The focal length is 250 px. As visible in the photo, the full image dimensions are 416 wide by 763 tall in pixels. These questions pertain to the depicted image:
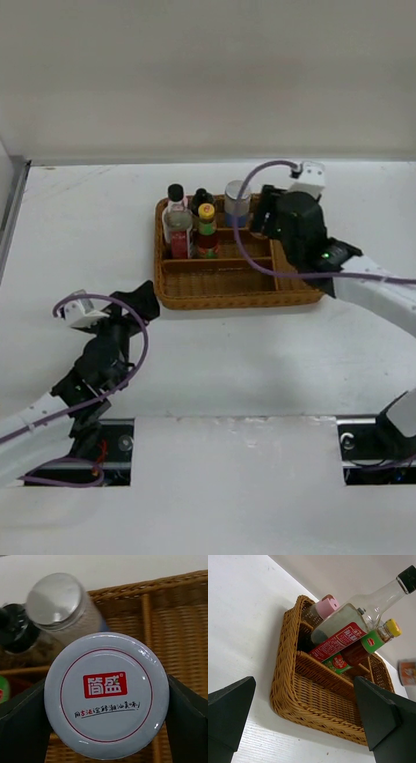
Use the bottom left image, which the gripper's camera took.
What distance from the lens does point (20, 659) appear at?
33.1 centimetres

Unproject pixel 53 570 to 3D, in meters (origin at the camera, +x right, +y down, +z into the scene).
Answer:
(-0.093, -0.165, 0.465)

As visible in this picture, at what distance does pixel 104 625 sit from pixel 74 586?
0.073 meters

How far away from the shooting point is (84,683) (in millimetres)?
125

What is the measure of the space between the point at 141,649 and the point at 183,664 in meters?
0.223

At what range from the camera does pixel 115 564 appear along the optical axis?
16.75 inches

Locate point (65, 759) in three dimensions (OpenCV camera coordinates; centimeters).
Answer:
(-5.0, 13.2, 33.5)

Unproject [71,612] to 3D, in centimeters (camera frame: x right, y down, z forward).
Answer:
(-3.0, -4.3, 23.0)

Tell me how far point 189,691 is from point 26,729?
0.230 feet

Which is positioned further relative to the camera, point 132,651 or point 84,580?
point 84,580

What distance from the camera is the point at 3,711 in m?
0.095

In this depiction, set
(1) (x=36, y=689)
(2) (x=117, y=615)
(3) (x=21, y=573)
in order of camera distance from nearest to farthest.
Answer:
(1) (x=36, y=689) → (2) (x=117, y=615) → (3) (x=21, y=573)

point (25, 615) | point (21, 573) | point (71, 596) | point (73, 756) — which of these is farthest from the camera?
point (21, 573)

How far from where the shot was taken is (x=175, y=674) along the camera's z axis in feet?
1.081

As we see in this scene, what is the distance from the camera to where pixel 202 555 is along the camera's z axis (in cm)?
38.0

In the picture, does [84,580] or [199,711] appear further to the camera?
[84,580]

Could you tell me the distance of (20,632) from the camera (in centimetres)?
29.0

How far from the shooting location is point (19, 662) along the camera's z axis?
35.0 centimetres

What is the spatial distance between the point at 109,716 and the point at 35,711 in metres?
0.034

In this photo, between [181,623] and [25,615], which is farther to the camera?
[181,623]

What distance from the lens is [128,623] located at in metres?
0.372

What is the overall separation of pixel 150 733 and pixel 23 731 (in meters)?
0.056
